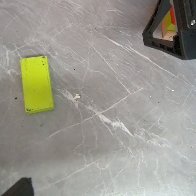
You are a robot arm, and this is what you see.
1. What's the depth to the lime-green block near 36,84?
The lime-green block near 36,84 sits about 204 millimetres away.
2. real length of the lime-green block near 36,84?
Looks like 62 millimetres.
